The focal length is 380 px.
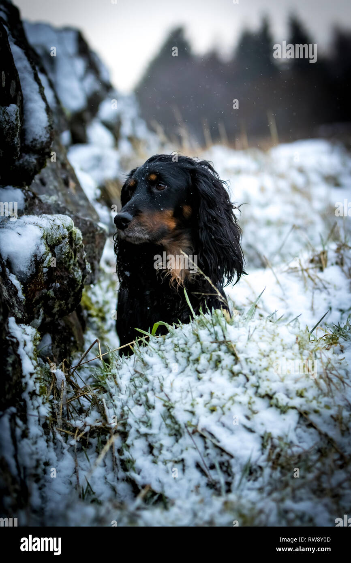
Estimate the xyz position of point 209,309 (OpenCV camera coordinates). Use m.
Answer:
(0.25, 0.20, 2.77)

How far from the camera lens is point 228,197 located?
10.4 ft

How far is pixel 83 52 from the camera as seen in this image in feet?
25.0

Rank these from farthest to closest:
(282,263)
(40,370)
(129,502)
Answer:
(282,263), (40,370), (129,502)

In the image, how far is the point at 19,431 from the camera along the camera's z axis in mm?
1446

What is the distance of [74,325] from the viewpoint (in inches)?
122

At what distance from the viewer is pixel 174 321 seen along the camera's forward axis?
9.23 ft

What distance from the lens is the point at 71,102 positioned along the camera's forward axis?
6.98 metres

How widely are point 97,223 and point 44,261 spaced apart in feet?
5.49

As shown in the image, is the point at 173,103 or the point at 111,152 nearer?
the point at 111,152

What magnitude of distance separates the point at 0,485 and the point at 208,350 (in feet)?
3.18

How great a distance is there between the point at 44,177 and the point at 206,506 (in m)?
3.10

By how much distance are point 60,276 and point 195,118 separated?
67.5 feet

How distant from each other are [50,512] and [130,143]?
7764 millimetres

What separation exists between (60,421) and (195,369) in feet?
2.29

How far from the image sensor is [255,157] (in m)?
9.00

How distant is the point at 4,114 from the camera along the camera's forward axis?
2.19m

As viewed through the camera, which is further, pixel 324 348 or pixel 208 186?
pixel 208 186

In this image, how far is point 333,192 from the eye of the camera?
836 centimetres

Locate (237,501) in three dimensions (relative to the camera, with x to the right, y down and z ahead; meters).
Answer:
(0.22, 0.77, 1.33)

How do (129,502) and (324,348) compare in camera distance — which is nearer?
(129,502)

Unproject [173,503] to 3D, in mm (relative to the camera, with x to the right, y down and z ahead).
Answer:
(-8, 814, 1396)

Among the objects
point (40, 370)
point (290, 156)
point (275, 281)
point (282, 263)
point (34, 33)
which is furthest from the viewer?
point (290, 156)
